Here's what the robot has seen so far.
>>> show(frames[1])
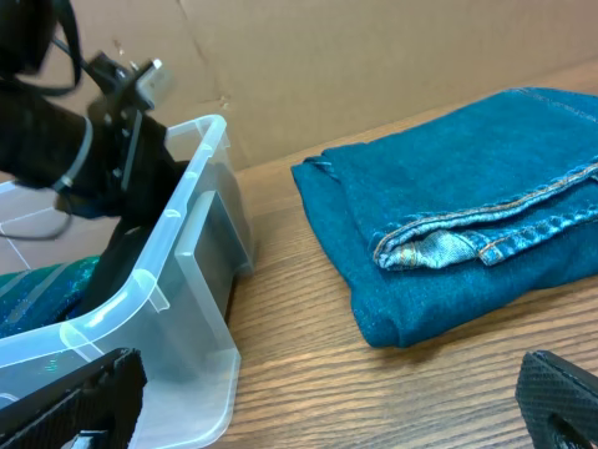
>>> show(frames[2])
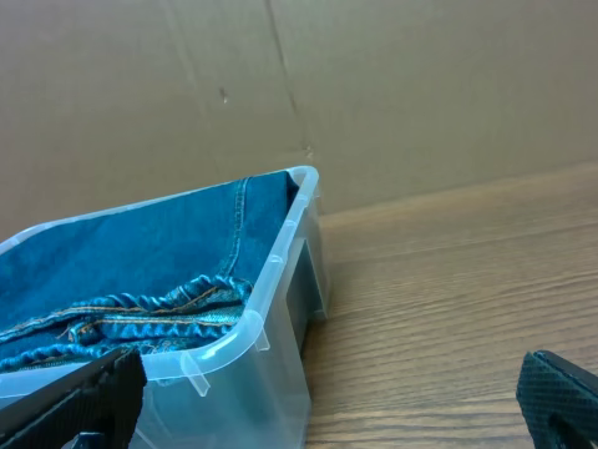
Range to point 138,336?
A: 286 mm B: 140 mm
A
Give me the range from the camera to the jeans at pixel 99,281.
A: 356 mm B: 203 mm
A
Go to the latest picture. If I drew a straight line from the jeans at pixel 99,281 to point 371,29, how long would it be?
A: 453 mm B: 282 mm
A
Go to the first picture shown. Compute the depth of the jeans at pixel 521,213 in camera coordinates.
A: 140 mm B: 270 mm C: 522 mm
B
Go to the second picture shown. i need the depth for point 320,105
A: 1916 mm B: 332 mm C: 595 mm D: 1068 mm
C
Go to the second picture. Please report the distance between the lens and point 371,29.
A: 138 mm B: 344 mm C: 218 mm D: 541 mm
D
